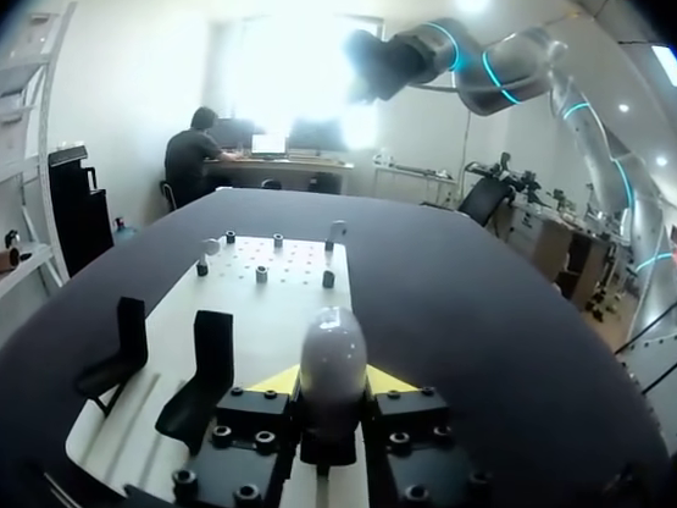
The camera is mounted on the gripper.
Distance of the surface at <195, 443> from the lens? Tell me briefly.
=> Its depth is about 0.072 metres.
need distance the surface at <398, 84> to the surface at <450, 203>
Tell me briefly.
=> Just about 2.290 metres.
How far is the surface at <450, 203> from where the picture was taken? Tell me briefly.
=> Around 2.310 metres.
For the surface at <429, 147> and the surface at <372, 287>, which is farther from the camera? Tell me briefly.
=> It would be the surface at <429, 147>.
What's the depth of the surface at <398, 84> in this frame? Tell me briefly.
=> Depth: 0.277 metres.
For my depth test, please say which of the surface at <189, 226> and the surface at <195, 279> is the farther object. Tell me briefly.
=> The surface at <189, 226> is farther.
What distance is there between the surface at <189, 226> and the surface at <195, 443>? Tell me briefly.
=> ~0.357 metres
